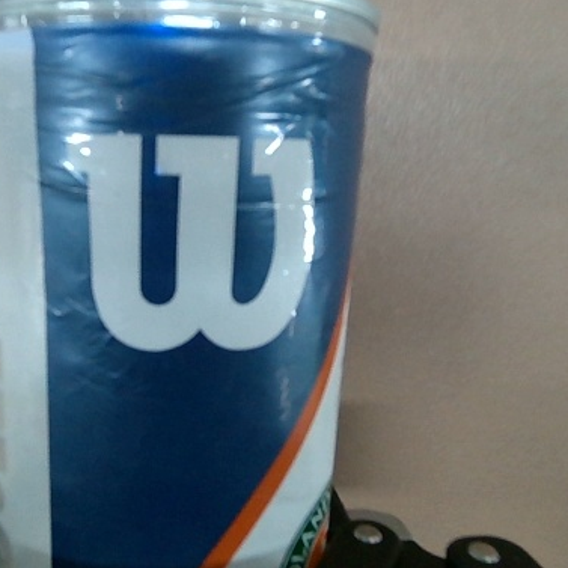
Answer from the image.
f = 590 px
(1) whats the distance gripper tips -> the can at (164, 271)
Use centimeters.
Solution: 9.8 cm
